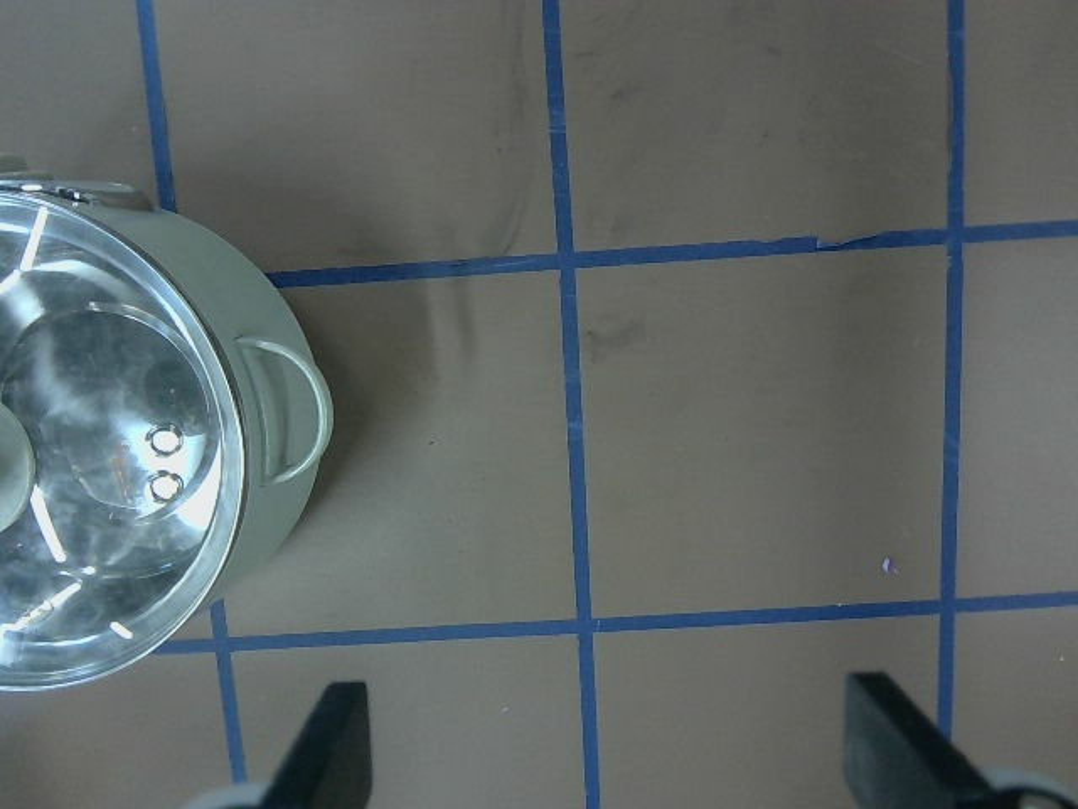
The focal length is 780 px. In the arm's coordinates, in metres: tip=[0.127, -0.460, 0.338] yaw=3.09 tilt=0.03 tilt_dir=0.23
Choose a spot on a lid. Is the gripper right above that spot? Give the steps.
Lid: pixel (122, 447)
Spot straight below the gripper: (579, 442)
Offset right in the image ~ -0.255 m
Offset up in the image ~ 0.010 m
Image right, in the arm's axes = (cos(yaw), sin(yaw)) = (cos(3.09), sin(3.09)) = (-0.999, 0.052)
Image up, in the arm's axes = (-sin(yaw), cos(yaw)) = (-0.052, -0.999)
Move = offset right * image right + offset up * image up = -0.255 * (-0.999, 0.052) + 0.010 * (-0.052, -0.999) = (0.254, -0.023) m
New position = tip + move = (0.127, -0.460) + (0.254, -0.023) = (0.381, -0.483) m
Distance to move = sqrt(0.254**2 + (-0.023)**2) = 0.255 m
Lined up (within 0.02 m)? 0.255 >= 0.02, so no
